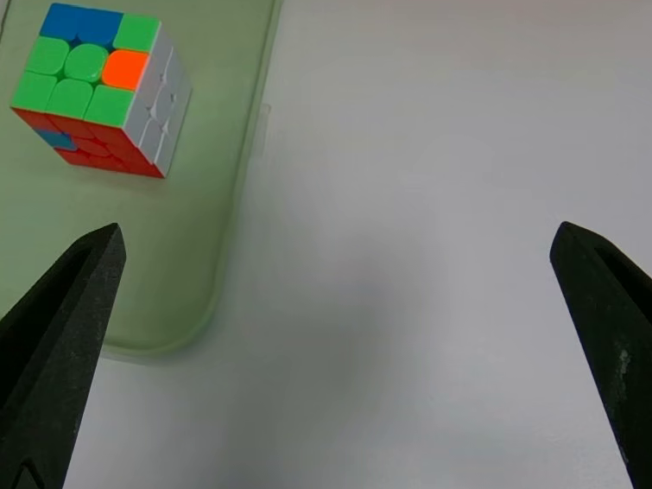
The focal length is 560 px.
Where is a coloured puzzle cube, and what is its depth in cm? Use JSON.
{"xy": [104, 85], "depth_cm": 23.8}
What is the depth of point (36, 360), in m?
0.081
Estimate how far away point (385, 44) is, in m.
0.297
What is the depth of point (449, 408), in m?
0.245
